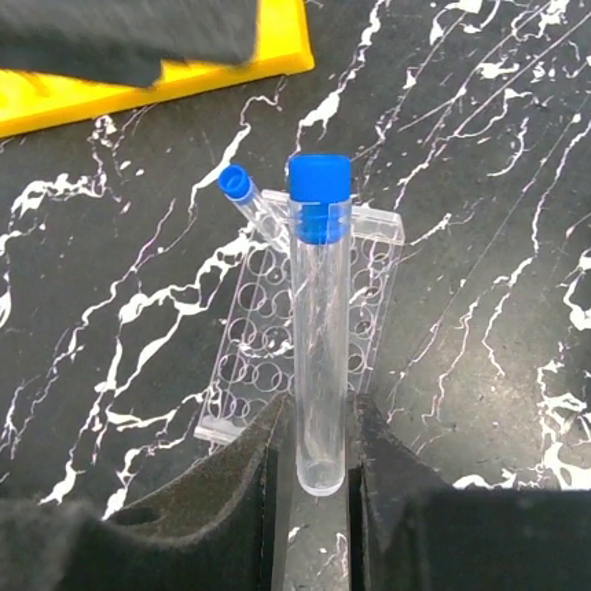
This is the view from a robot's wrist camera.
### How wide does the blue-capped tube near (318, 172) measure in cm?
1.2 cm

### how far away is the blue-capped tube near (318, 172) from the camera in this shot
(Unit: cm)
11.7 cm

